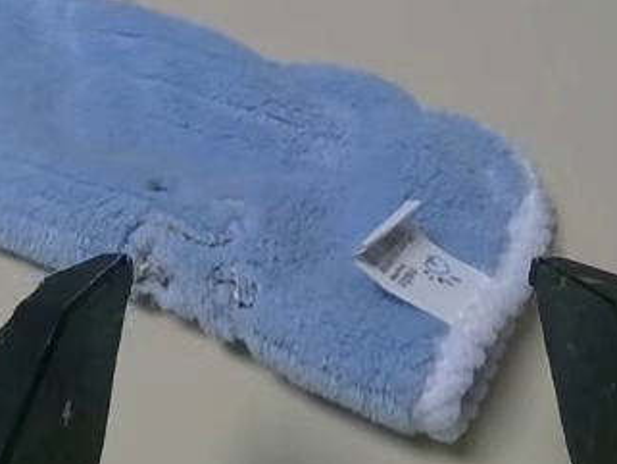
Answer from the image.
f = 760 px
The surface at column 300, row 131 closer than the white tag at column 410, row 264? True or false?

False

